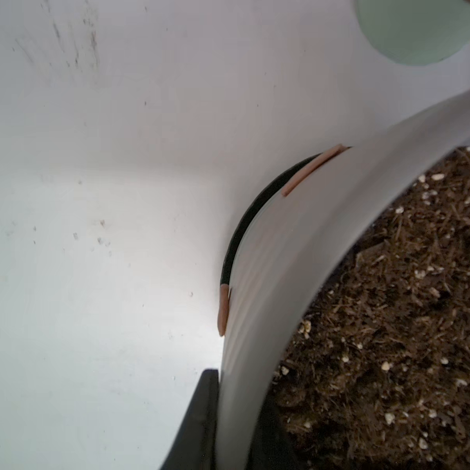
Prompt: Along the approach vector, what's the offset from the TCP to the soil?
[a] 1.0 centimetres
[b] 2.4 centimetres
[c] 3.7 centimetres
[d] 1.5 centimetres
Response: [c] 3.7 centimetres

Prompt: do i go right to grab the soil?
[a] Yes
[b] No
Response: [a] Yes

